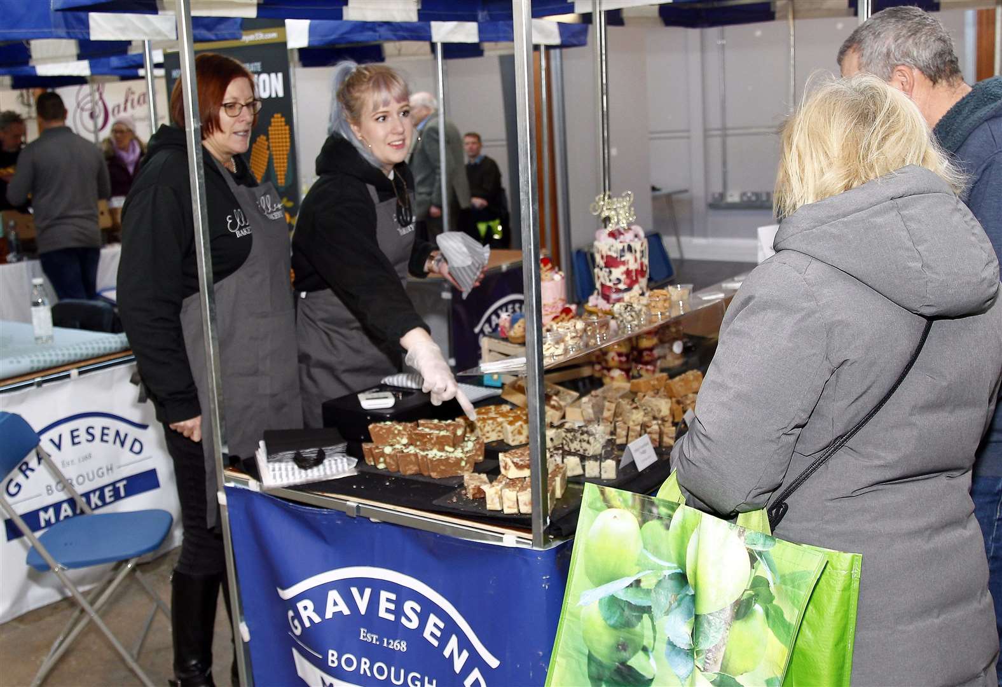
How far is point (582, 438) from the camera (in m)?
2.324
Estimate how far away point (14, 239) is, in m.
7.566
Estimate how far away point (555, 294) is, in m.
2.971
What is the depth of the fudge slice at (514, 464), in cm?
219.7
